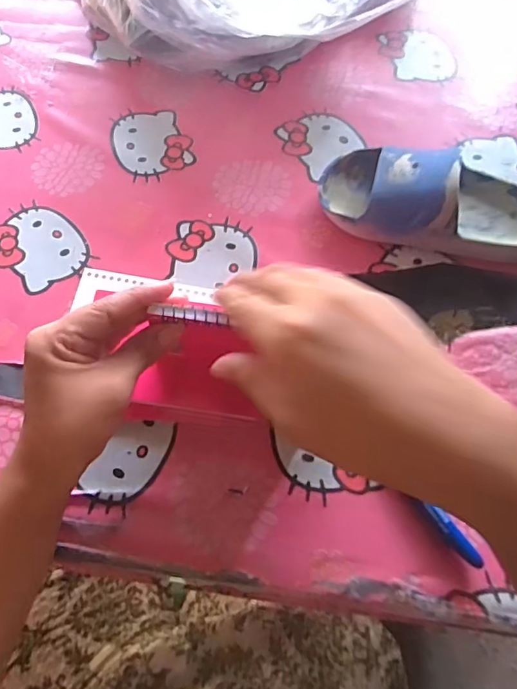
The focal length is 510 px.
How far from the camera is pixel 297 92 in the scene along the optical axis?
1.592 feet

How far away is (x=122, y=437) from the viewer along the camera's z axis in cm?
35.7

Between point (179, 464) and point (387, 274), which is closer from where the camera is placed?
point (179, 464)

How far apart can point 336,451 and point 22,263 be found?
0.990 feet

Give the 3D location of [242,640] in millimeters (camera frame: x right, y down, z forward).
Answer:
(-20, 231, 465)

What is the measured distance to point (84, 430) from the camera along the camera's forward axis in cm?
27.6

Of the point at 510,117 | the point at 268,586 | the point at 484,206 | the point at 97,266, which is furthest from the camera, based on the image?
the point at 510,117

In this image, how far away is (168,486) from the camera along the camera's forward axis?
35.2 cm

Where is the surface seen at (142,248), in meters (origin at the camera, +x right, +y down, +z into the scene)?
(-0.098, -0.083, 0.406)

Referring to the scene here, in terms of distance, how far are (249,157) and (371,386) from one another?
1.026 feet

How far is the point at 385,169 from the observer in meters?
0.409

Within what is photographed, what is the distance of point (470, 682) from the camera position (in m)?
1.127

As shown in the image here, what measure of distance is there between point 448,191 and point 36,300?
1.070 feet

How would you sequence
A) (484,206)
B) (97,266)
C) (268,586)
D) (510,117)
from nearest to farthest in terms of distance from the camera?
(268,586)
(97,266)
(484,206)
(510,117)

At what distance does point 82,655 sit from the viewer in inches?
17.31

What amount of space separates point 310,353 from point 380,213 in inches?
9.19

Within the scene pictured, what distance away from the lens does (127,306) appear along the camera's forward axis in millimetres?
284

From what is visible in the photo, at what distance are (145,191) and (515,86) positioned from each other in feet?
1.255

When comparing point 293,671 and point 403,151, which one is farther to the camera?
point 293,671

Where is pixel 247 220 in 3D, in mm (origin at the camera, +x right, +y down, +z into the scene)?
(-11, -111, 429)

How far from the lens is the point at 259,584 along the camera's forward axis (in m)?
0.339

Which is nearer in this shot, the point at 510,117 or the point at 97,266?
the point at 97,266

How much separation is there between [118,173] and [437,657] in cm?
112.8
